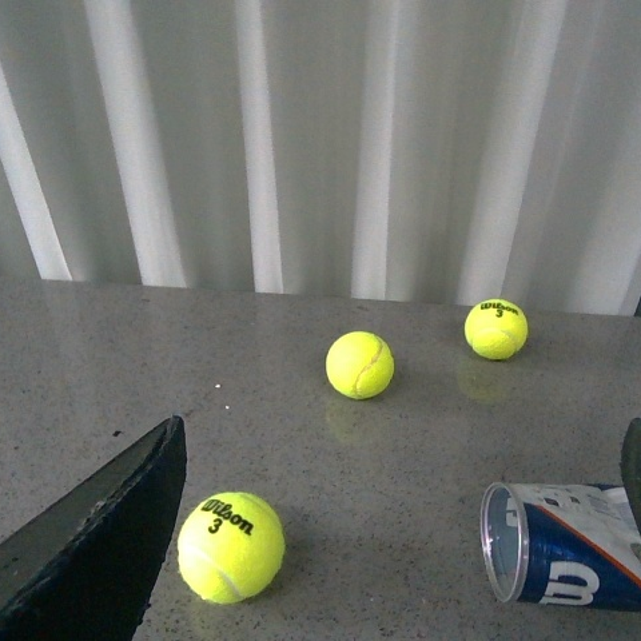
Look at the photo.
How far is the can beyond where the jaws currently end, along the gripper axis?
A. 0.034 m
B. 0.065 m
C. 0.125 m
C.

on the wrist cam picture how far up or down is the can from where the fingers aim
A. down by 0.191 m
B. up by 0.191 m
A.

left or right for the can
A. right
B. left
A.

